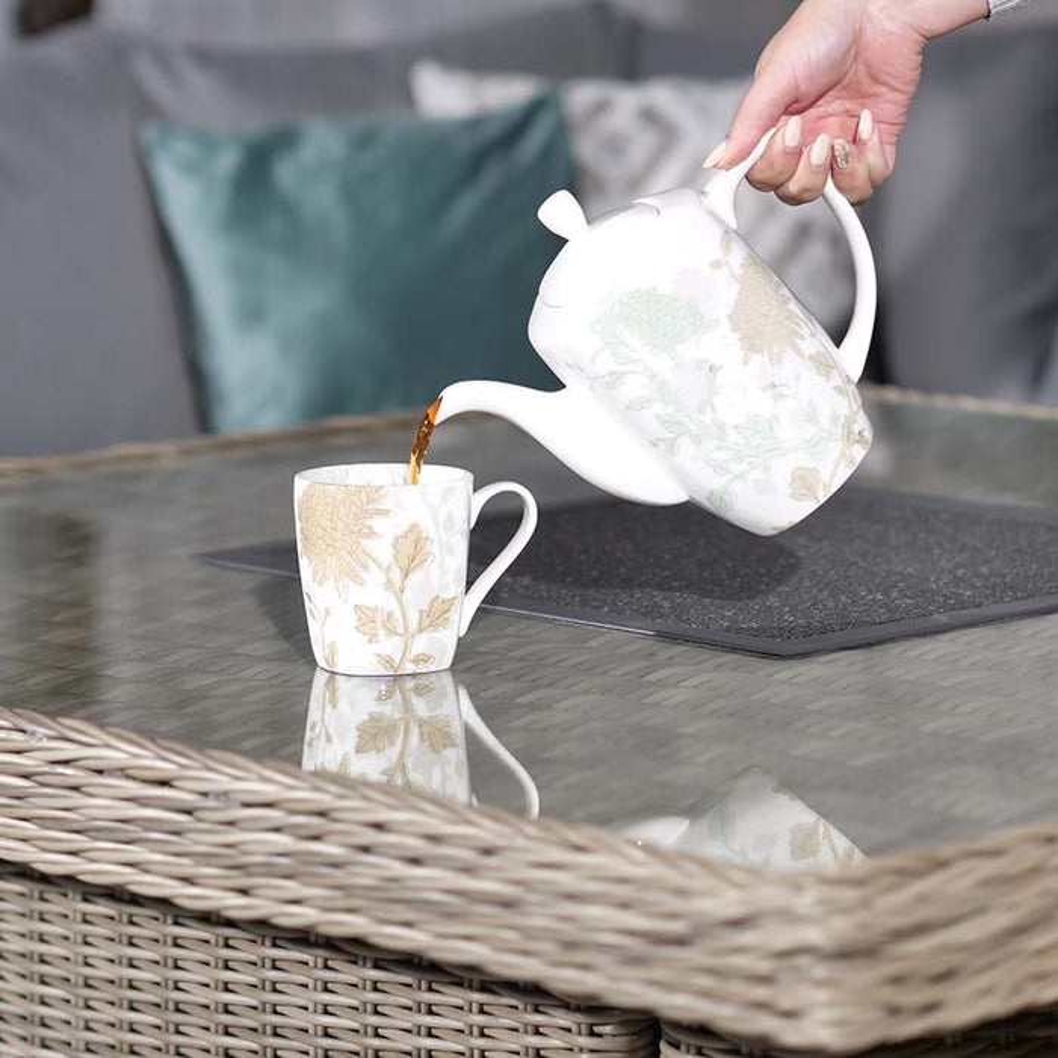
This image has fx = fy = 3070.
**what is distance of point <762, 343> to the camera**
4.9 ft

**Guess how far the white mug at <393, 563> is from the lens.**
4.7 ft

**What distance separates the white teapot from the camera?**
4.9 ft

**Taking the teapot spout at <573, 437> as the closer one, how much farther is the teal cushion at <358, 256>?**
3.8 ft

**The teapot handle at <854, 238> is how far from the camera?**
5.2 ft

**Find the real distance, not the image one, between the teapot spout at <573, 437> and the teapot handle at <854, 238>.**
0.7 ft

